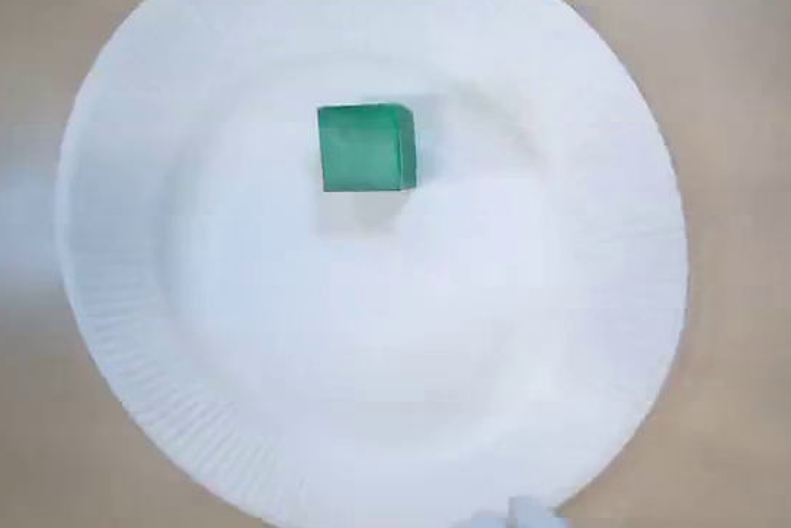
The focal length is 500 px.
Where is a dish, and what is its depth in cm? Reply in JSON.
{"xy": [397, 351], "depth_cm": 17.1}
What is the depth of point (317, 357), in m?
0.175
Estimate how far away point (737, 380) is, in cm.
16.5
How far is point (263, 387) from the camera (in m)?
0.178
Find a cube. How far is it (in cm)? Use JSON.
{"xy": [368, 147], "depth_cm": 13.5}
